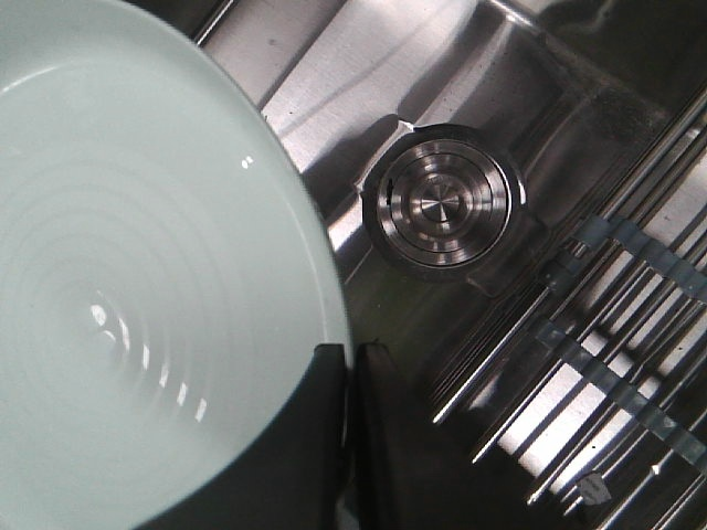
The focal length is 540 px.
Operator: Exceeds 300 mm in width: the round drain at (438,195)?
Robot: no
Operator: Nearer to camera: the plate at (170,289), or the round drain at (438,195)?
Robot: the plate
